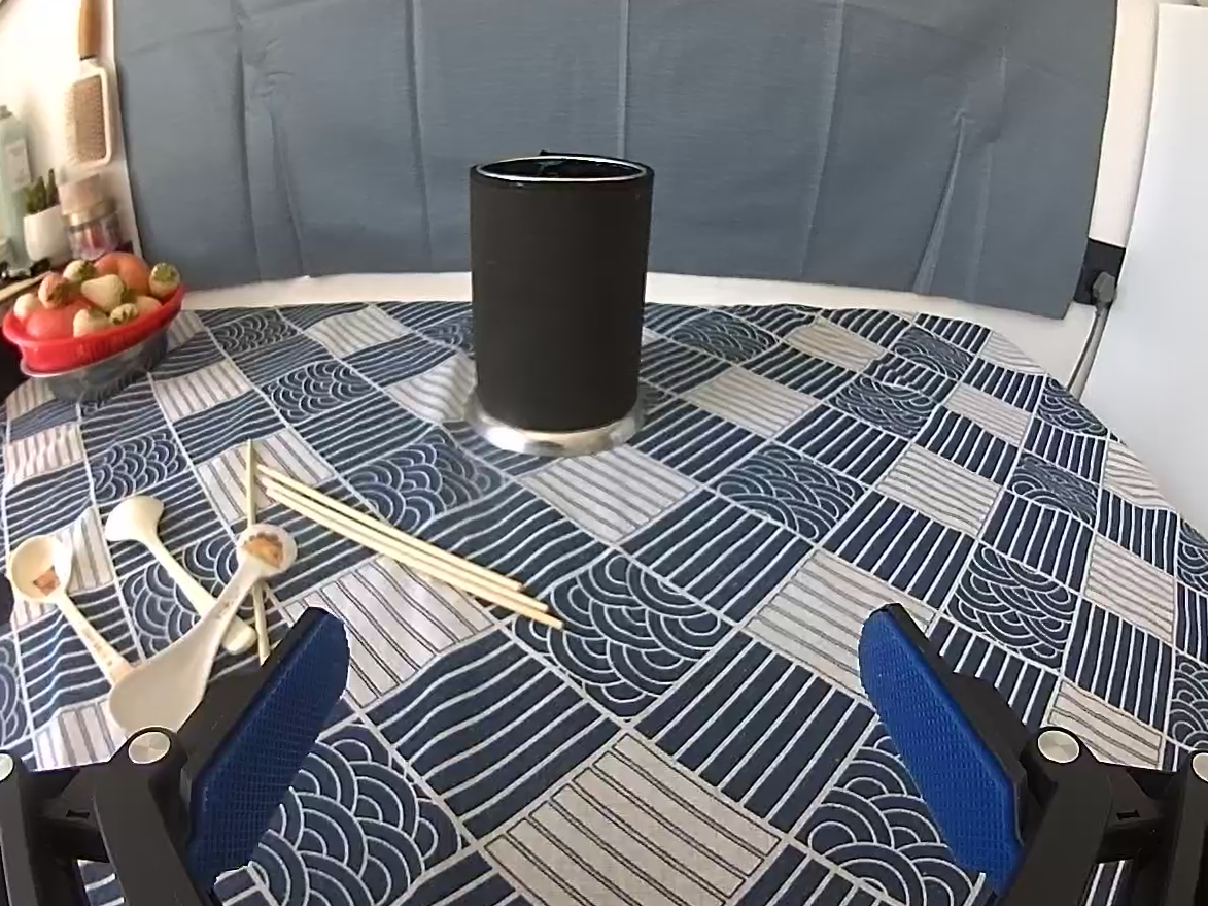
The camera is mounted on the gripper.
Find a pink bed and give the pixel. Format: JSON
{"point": null}

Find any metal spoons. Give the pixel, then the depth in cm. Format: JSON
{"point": null, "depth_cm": null}

